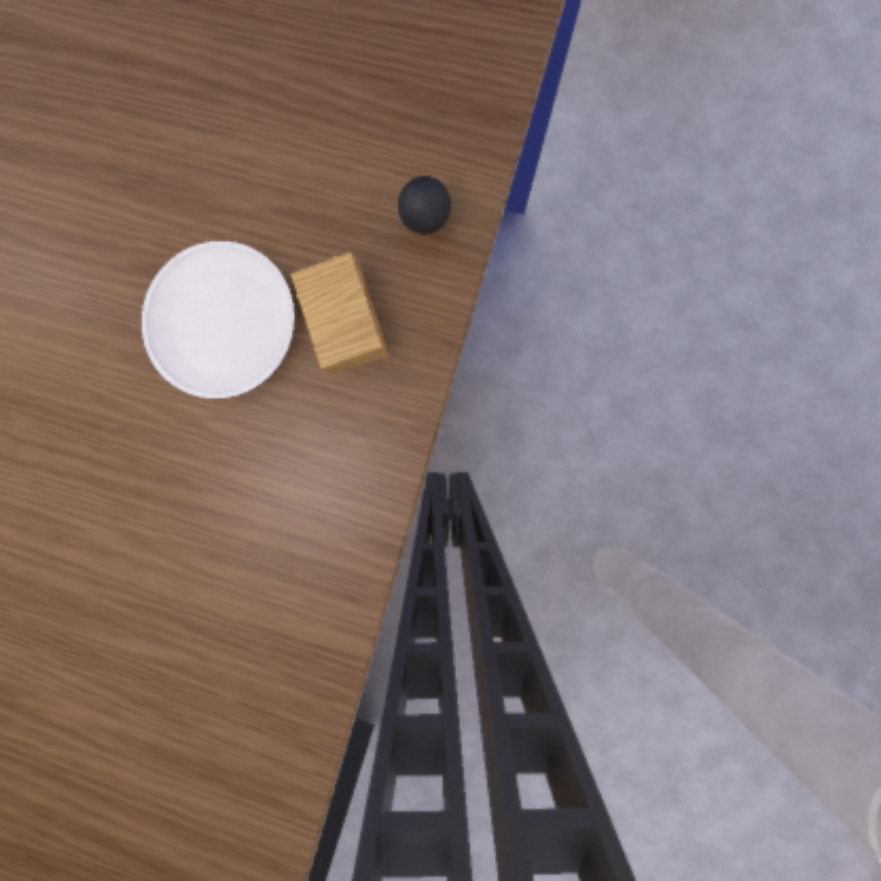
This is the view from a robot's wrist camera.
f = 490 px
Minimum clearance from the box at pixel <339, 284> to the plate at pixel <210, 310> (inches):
0.4
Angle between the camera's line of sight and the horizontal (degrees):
87
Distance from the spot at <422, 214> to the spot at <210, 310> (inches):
7.8
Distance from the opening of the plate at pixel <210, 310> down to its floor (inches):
0.3
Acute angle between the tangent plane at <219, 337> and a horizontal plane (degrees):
0
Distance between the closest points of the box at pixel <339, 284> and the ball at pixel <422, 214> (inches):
1.9
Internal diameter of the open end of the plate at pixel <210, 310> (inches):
4.9
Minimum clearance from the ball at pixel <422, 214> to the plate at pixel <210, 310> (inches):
4.2
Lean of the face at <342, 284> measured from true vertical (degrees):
90
